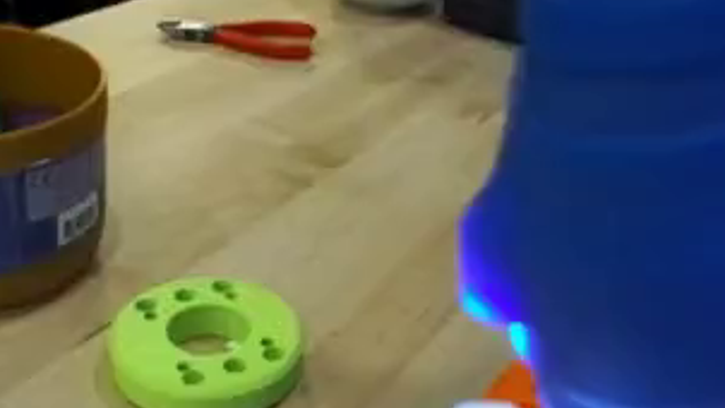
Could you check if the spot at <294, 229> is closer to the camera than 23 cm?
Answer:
no
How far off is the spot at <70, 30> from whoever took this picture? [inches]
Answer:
30.1 in
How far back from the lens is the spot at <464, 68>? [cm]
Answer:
78.5 cm
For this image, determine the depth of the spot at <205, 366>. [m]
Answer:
0.384 m
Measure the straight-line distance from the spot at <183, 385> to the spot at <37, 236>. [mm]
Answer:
107 mm
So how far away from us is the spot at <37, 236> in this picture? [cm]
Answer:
41.8 cm
